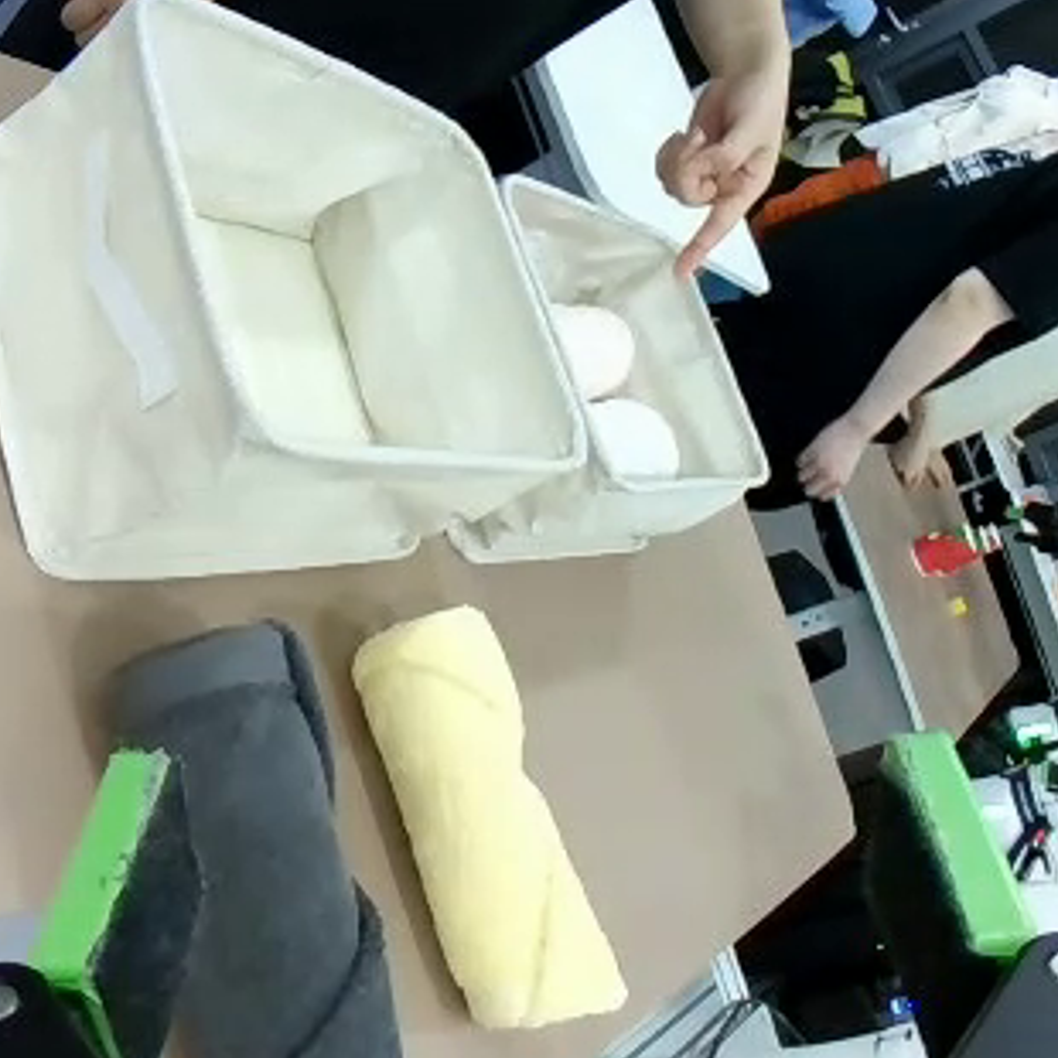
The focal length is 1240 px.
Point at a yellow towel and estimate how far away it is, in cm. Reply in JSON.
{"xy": [530, 957], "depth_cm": 56.4}
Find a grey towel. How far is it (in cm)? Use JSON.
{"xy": [288, 1018], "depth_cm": 41.9}
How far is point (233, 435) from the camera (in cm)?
43.8
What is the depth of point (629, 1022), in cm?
70.5
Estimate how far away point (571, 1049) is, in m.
0.65
